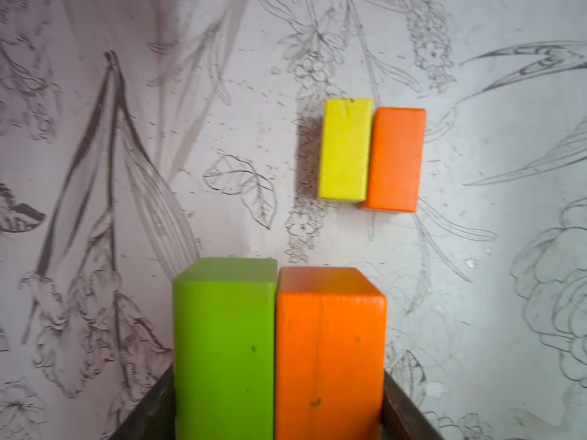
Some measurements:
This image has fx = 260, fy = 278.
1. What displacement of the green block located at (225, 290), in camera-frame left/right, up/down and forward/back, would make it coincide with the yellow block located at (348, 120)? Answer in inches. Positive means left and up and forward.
[-2.3, 3.1, 3.7]
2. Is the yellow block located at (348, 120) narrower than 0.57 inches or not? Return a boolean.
False
